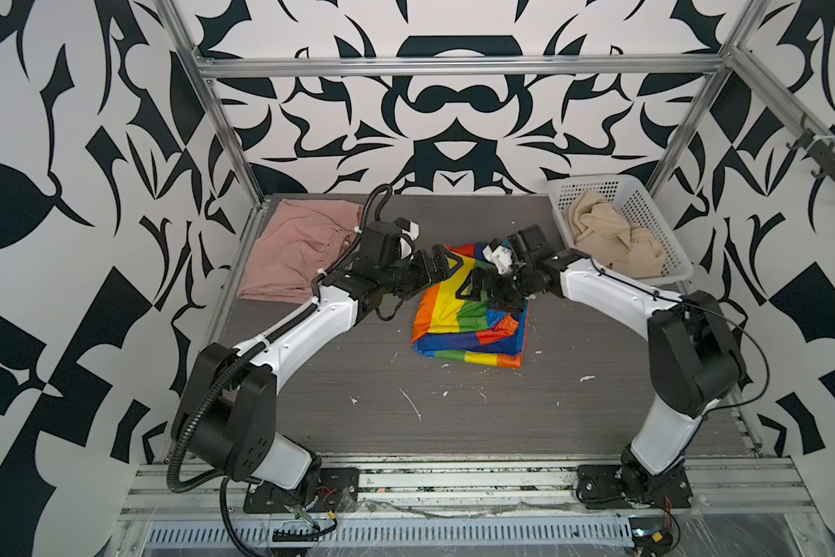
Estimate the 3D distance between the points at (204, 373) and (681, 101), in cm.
117.3
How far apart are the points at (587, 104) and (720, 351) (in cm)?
74.4
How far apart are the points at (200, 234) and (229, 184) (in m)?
0.204
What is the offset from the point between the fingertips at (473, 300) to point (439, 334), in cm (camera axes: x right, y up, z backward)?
-7.4, -7.7, -0.6
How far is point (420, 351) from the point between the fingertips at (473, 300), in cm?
16.7
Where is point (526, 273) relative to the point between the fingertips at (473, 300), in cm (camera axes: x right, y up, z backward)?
8.8, 7.0, 12.5
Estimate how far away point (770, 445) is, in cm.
84.2
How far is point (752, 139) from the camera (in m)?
0.891
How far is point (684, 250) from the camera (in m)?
0.991
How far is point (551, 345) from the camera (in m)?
0.936
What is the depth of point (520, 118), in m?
1.098
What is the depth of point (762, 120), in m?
0.866
